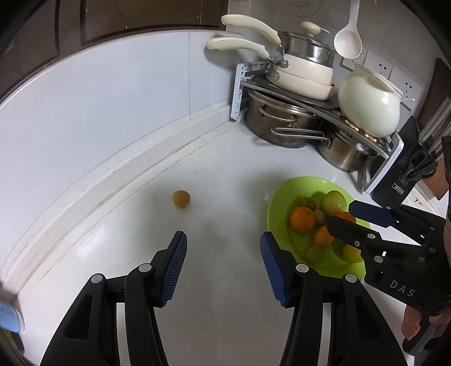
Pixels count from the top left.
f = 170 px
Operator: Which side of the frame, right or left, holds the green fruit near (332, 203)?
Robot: right
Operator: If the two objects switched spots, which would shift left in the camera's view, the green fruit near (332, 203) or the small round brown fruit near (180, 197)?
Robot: the green fruit
